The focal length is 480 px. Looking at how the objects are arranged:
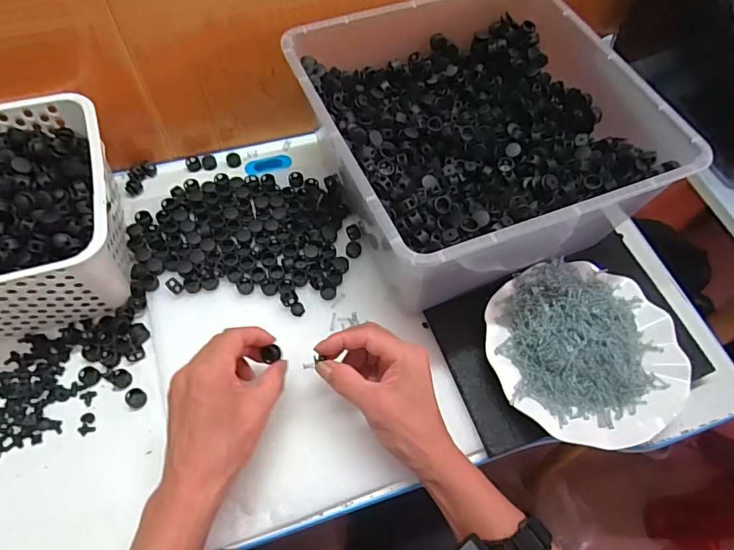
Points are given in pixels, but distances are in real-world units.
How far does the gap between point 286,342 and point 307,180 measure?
201mm

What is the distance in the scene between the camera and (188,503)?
0.324m

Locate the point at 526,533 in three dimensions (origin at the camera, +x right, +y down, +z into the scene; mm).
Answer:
(119, 193, 344)

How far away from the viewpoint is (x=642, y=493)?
3.624 feet

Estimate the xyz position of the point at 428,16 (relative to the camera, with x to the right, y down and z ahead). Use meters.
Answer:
(0.066, -0.277, 0.535)

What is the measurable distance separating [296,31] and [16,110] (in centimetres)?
28.5

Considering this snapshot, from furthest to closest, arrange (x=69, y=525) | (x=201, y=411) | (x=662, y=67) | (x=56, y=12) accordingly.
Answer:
(x=662, y=67)
(x=56, y=12)
(x=69, y=525)
(x=201, y=411)

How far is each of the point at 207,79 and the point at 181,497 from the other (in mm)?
427

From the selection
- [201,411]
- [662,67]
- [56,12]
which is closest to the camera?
[201,411]

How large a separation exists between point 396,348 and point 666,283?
1.092 feet

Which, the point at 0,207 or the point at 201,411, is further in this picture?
the point at 0,207

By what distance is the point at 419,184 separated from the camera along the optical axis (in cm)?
49.2

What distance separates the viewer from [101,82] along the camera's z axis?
541 millimetres

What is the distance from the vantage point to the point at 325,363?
0.394 m

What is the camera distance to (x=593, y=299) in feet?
1.543

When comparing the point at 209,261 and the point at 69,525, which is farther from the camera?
the point at 209,261

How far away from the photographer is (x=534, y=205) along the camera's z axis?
0.455 metres

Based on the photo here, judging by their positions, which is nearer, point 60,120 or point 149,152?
point 60,120

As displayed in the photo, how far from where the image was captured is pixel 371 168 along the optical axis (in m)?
0.454

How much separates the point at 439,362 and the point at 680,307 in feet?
0.870

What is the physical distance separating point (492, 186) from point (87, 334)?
17.32 inches

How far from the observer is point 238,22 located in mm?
497

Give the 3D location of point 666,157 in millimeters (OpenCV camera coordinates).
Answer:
(280, -108, 451)
